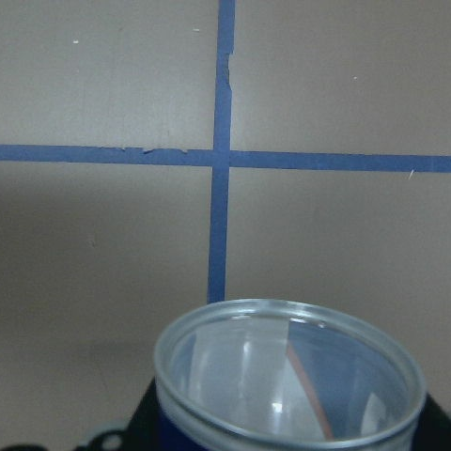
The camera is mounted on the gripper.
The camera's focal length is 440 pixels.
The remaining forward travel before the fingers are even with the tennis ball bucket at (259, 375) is 3 cm.
